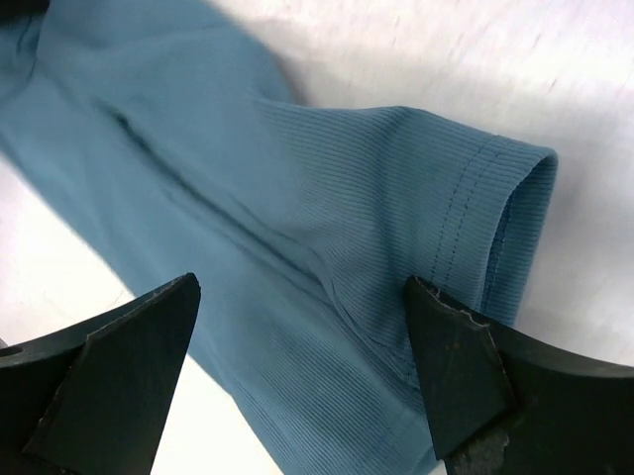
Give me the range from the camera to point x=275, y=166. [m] about 0.156 m
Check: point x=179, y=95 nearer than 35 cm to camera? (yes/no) yes
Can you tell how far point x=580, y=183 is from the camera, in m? about 0.115 m
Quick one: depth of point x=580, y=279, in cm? about 12.0 cm
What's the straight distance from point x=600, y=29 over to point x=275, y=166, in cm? about 11.1 cm
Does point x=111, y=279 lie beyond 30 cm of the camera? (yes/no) no
